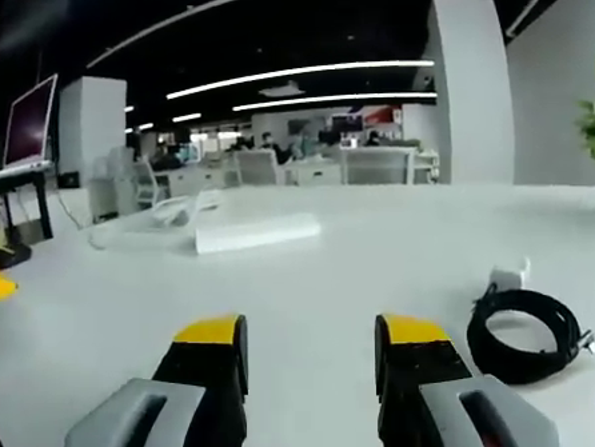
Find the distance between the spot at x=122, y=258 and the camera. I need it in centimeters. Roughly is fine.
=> 39
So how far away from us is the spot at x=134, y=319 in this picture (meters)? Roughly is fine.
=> 0.22
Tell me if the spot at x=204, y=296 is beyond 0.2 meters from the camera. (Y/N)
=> Y.
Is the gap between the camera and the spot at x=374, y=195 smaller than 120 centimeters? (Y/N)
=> Y.
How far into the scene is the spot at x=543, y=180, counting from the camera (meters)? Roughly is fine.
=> 2.30
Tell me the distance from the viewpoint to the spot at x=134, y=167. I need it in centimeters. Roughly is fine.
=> 315
